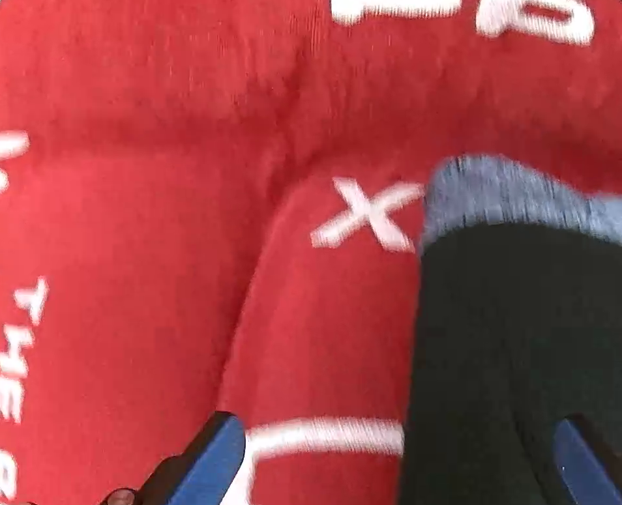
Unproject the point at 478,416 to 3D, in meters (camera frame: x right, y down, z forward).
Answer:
(0.057, 0.057, 0.122)

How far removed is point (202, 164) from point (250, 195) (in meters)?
0.045

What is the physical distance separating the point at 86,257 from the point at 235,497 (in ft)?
0.632

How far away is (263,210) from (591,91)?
0.230 metres

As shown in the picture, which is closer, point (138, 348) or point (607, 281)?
point (607, 281)

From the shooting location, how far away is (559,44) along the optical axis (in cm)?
16.2

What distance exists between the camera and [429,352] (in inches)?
5.59

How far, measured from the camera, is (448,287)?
0.487ft

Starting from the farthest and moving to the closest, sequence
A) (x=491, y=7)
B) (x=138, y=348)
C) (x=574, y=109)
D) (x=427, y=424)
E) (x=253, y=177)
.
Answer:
(x=253, y=177)
(x=138, y=348)
(x=574, y=109)
(x=491, y=7)
(x=427, y=424)

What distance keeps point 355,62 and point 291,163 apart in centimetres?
9.8

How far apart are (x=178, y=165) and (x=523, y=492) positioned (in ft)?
0.969

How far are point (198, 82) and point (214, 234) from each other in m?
0.104

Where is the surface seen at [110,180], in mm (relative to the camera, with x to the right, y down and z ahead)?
(-164, -61, 294)

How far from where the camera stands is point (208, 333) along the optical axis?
249 mm

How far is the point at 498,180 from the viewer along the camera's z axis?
159 millimetres

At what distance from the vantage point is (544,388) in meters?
0.120

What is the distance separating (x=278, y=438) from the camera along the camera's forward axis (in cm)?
21.0

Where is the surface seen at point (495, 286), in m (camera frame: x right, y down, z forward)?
(0.069, 0.012, 0.140)

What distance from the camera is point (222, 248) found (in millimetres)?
273

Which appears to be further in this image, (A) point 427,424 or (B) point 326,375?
(B) point 326,375

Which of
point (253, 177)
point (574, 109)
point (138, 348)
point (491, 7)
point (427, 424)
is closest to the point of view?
point (427, 424)

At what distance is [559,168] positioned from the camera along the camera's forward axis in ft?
0.781

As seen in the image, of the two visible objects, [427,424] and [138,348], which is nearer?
[427,424]
